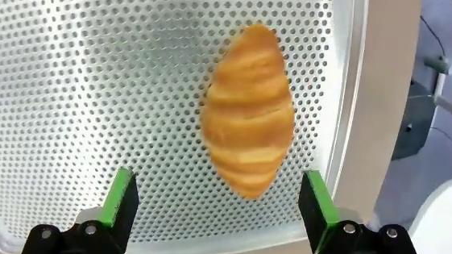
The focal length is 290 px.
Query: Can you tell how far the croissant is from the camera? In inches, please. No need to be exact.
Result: 8
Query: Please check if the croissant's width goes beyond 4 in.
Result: No
